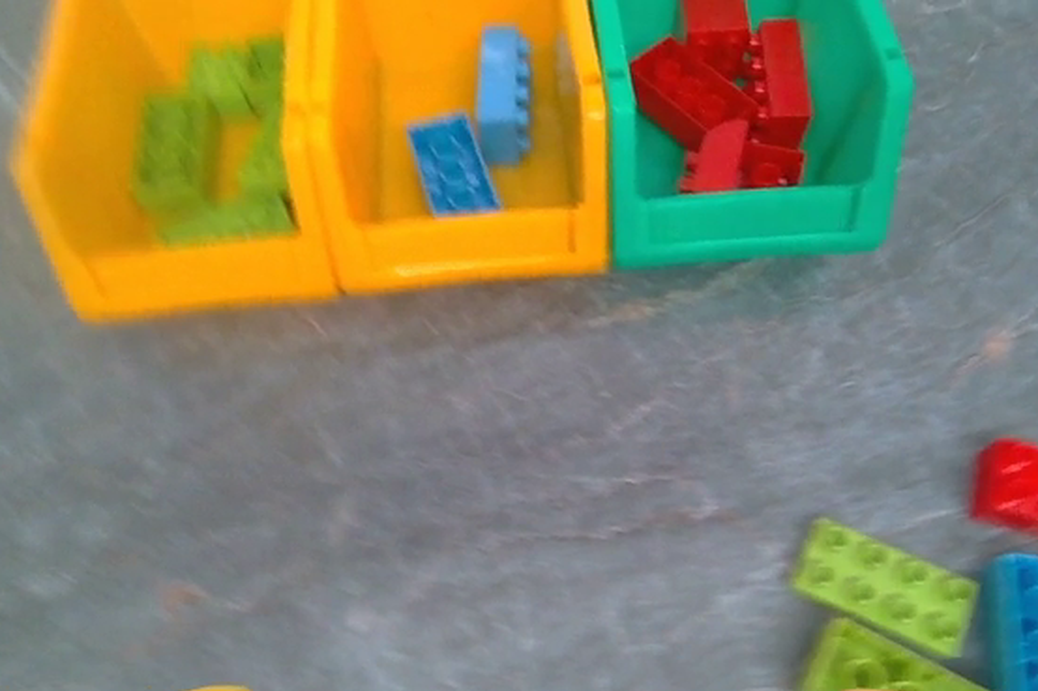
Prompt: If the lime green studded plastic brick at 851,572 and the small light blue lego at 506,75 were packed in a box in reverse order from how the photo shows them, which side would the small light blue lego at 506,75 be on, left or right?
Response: right

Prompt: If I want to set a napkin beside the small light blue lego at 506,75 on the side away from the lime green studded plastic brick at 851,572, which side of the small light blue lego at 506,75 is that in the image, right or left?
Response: left

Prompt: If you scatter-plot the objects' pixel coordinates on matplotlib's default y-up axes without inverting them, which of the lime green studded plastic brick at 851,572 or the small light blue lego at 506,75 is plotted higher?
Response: the lime green studded plastic brick

